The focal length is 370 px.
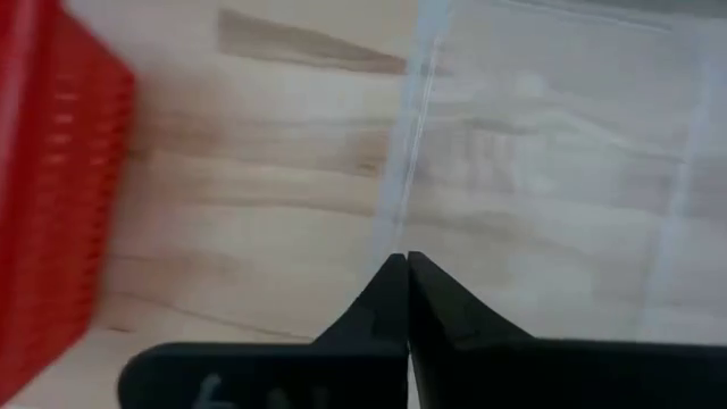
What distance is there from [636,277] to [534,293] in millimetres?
48

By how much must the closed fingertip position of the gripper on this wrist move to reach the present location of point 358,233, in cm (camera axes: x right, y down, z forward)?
(-1.5, -0.6, 6.4)

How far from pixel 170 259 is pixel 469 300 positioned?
0.154m

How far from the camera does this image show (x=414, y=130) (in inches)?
6.63

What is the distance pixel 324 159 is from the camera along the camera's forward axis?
17.1 cm

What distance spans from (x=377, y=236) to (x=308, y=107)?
68mm

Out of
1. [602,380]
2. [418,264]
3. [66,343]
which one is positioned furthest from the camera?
[66,343]

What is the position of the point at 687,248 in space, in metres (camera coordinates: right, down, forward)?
(0.148, 0.019, 0.169)

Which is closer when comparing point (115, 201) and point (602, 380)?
point (602, 380)

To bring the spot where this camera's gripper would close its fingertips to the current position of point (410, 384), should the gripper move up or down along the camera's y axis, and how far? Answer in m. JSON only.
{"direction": "down", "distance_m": 0.064}

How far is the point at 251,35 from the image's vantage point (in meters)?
0.168

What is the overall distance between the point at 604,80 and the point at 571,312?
10.8 cm

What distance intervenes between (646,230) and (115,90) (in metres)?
0.244

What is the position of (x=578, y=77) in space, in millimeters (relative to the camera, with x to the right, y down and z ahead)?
(95, -58, 164)

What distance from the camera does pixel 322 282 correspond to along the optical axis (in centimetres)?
17.5

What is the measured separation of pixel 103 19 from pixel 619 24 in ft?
0.765

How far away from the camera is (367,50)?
167 millimetres

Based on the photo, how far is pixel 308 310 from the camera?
176 millimetres

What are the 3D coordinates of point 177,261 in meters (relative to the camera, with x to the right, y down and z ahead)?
(-0.091, 0.026, 0.177)

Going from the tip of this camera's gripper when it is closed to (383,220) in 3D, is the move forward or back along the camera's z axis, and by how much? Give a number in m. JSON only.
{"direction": "forward", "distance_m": 0.063}

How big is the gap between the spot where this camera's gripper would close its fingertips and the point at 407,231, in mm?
64

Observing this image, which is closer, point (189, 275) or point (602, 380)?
point (602, 380)

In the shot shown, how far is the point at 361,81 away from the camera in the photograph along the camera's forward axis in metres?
0.168

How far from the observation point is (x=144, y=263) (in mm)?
177

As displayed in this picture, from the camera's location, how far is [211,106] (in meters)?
0.171

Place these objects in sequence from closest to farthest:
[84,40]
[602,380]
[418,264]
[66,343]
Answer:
[602,380], [418,264], [84,40], [66,343]

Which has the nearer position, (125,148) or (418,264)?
(418,264)
